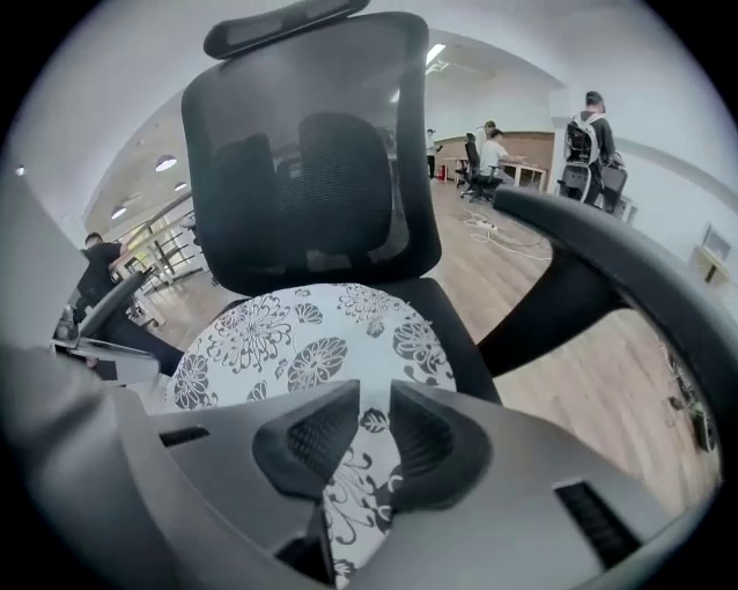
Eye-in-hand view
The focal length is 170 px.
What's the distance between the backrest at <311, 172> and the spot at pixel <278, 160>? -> Close to 6.3cm.
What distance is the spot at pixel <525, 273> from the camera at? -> The depth is 92.5cm.
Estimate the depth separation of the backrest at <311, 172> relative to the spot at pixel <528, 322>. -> Roughly 9.6cm farther from the camera.
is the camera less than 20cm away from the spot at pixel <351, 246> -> No
